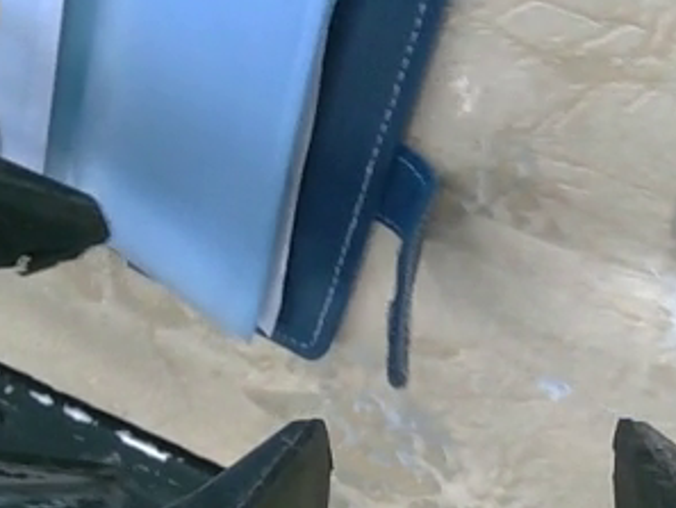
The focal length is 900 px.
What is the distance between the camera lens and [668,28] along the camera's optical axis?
0.556 ft

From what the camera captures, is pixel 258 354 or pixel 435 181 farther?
pixel 258 354

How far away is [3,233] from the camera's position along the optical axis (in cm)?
18.3

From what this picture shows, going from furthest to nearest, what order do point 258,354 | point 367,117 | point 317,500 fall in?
point 258,354 → point 367,117 → point 317,500

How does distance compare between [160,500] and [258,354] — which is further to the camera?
[160,500]

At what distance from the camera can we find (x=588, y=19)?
0.176 m

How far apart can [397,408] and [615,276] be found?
0.070m

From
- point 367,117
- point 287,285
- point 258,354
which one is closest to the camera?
point 367,117

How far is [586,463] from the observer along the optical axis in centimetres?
21.2

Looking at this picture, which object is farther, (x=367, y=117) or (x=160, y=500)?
(x=160, y=500)

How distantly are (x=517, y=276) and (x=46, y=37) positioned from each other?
0.121 meters

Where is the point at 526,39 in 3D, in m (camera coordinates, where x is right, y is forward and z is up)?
(0.039, 0.183, 0.043)

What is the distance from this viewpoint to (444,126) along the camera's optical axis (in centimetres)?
19.8

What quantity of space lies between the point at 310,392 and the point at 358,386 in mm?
15

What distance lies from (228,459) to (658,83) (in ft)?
0.536

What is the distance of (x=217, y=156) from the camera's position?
206 mm

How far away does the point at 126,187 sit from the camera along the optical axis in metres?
0.227

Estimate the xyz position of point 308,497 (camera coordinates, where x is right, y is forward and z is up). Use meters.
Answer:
(-0.004, 0.134, -0.036)

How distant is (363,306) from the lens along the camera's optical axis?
0.225 metres

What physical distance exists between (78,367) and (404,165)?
0.132 metres

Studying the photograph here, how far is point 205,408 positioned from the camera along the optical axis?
263 millimetres

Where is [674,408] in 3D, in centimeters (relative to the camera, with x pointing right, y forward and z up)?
(7.8, 19.6, -3.6)
